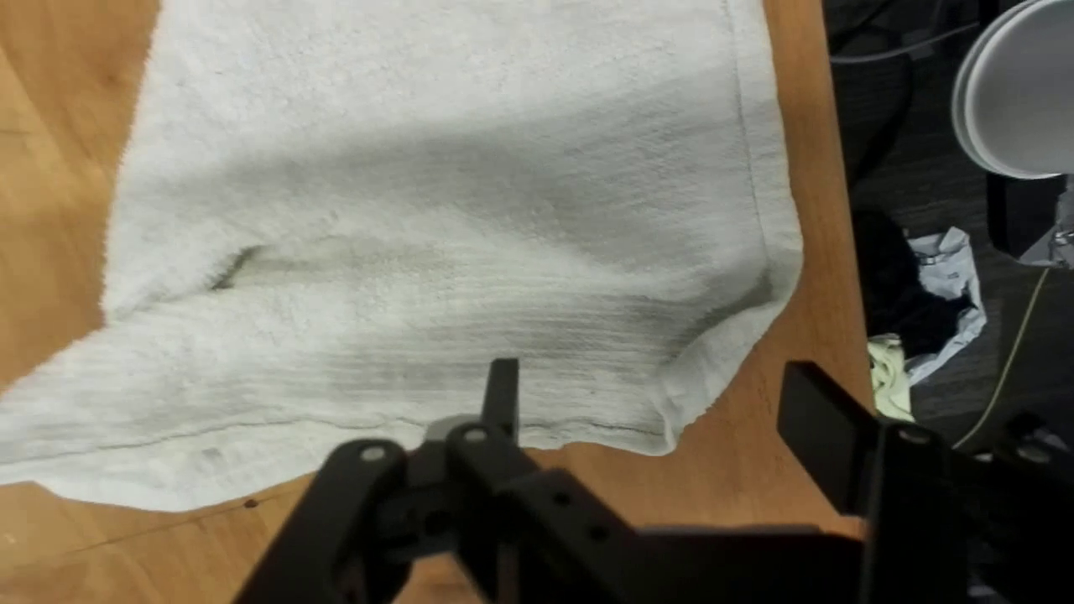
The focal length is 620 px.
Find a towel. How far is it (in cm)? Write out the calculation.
Location: (445, 185)
Opposite edges: (106, 255), (800, 255)
Size in the image = 800 - 106 = 694 px
Physical size ≈ 27.3 cm
Distance from the camera = focal length · physical size / size in the image = 620 · 27.3 / 694 = 24.4 cm
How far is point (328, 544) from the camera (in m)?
0.089
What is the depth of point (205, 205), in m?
0.239
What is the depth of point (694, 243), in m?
0.254
